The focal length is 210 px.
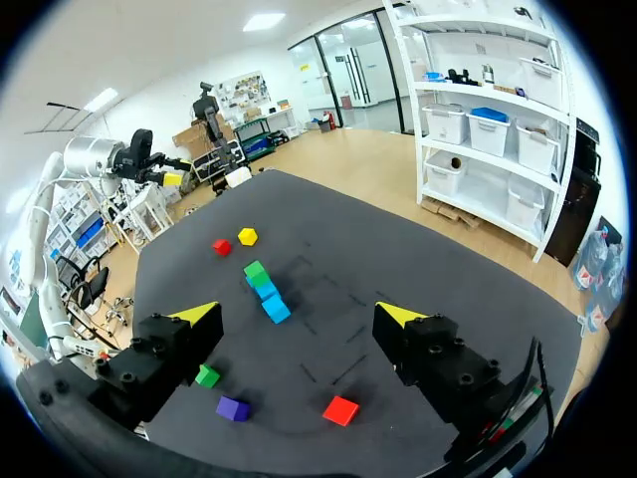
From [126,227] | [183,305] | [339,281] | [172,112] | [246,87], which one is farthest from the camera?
[246,87]

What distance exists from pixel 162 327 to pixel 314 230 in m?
0.425

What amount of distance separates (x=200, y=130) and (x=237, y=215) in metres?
3.705

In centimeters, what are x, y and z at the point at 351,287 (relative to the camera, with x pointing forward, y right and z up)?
(33.5, 7.8, -9.2)

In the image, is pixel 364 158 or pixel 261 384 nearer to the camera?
pixel 261 384

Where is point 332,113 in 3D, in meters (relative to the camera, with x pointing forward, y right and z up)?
(3.987, 0.607, 2.552)

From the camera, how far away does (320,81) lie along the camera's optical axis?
356.4cm

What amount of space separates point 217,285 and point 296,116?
4.734 metres

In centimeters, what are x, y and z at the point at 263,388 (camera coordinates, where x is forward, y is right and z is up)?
(23.2, -5.8, -22.2)

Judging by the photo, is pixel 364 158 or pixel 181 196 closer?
pixel 364 158

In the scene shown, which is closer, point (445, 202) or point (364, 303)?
point (364, 303)

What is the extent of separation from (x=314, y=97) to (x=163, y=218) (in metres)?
3.894

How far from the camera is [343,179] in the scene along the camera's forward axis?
2261 mm

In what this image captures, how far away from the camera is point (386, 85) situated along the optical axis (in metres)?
2.770

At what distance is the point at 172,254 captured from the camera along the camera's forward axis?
57.8 cm

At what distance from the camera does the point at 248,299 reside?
1.218 feet

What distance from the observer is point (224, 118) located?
3501 mm

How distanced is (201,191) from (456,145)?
151.23 inches

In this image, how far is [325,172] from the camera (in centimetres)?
252.9

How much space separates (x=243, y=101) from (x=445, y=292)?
14.749ft

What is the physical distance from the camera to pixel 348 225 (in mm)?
457

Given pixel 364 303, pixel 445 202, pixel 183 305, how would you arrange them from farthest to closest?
pixel 445 202 → pixel 183 305 → pixel 364 303

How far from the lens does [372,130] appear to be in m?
3.460
